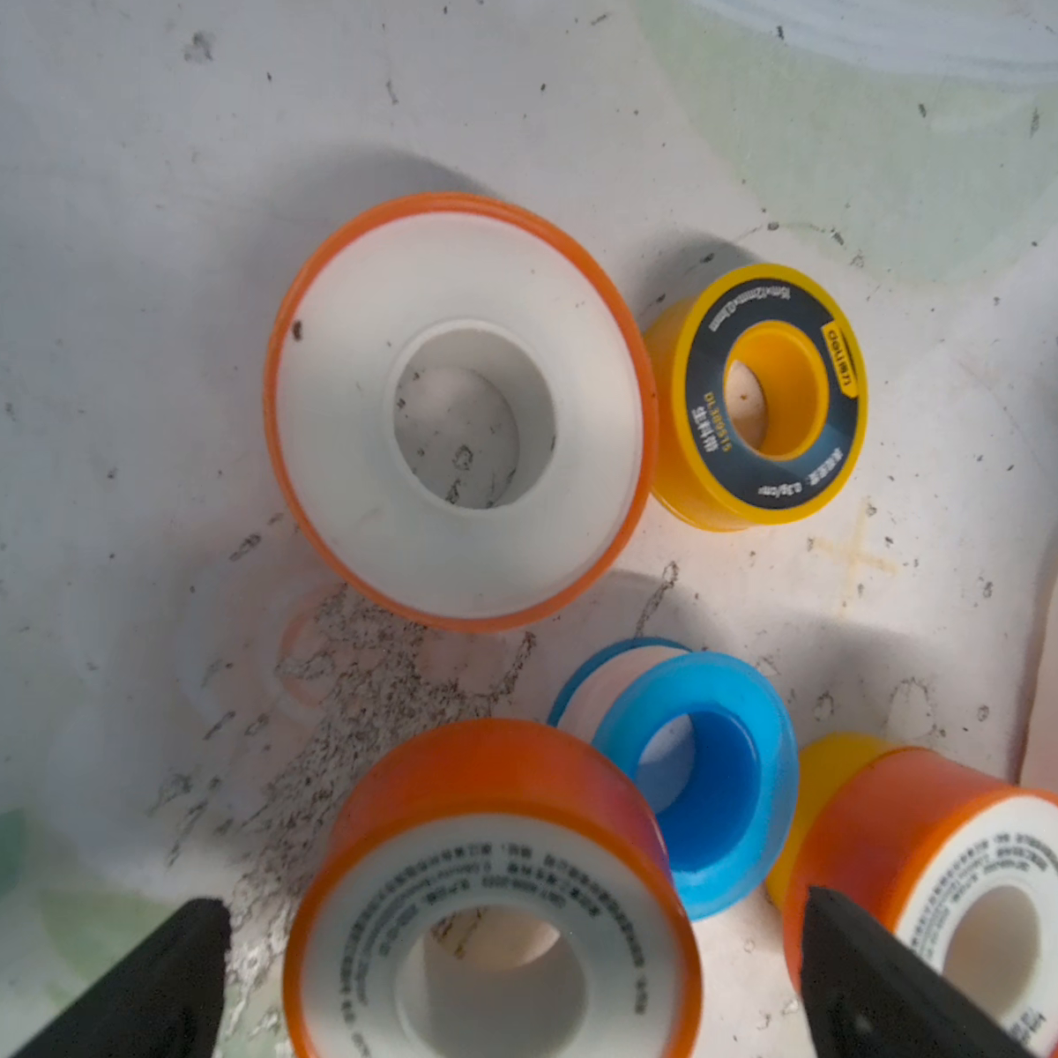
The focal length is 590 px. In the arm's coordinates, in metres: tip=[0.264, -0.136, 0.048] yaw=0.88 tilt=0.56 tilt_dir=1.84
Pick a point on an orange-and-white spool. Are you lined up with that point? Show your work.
Orange-and-white spool: pixel (491, 817)
Going straight down, the gripper lands at: (510, 901)
Offset right in the image ≈ -0.004 m
Offset up in the image ≈ 0.014 m
Image right, in the arm's axes = (cos(yaw), sin(yaw)) = (cos(0.88), sin(0.88)) = (0.637, 0.771)
Image up, in the arm's axes = (-sin(yaw), cos(yaw)) = (-0.771, 0.637)
Move = offset right · image right + offset up · image up = -0.004 · (0.637, 0.771) + 0.014 · (-0.771, 0.637) = (-0.013, 0.006) m
New position = tip + move = (0.264, -0.136) + (-0.013, 0.006) = (0.251, -0.130) m
Length of the move = √((-0.013)² + 0.006²) = 0.014 m
Lined up (within 0.02 m)? 0.014 < 0.02, so yes
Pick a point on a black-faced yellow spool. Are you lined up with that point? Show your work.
Black-faced yellow spool: pixel (762, 321)
Going straight down, the gripper lands at: (510, 901)
Offset right in the image ≈ 0.066 m
Offset up in the image ≈ 0.101 m
Image right, in the arm's axes = (cos(yaw), sin(yaw)) = (cos(0.88), sin(0.88)) = (0.637, 0.771)
Image up, in the arm's axes = (-sin(yaw), cos(yaw)) = (-0.771, 0.637)
Move = offset right · image right + offset up · image up = 0.066 · (0.637, 0.771) + 0.101 · (-0.771, 0.637) = (-0.036, 0.115) m
New position = tip + move = (0.264, -0.136) + (-0.036, 0.115) = (0.228, -0.021) m
Length of the move = √((-0.036)² + 0.115²) = 0.121 m
Lined up (within 0.02 m)? 0.121 ≥ 0.02, so no
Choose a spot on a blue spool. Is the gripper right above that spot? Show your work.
Blue spool: pixel (726, 817)
Going straight down, the gripper lands at: (510, 901)
Offset right in the image ≈ 0.061 m
Offset up in the image ≈ -0.004 m
Image right, in the arm's axes = (cos(yaw), sin(yaw)) = (cos(0.88), sin(0.88)) = (0.637, 0.771)
Image up, in the arm's axes = (-sin(yaw), cos(yaw)) = (-0.771, 0.637)
Move = offset right · image right + offset up · image up = 0.061 · (0.637, 0.771) + (-0.004) · (-0.771, 0.637) = (0.042, 0.044) m
New position = tip + move = (0.264, -0.136) + (0.042, 0.044) = (0.306, -0.092) m
Length of the move = √(0.042² + 0.044²) = 0.061 m
Lined up (within 0.02 m)? 0.061 ≥ 0.02, so no
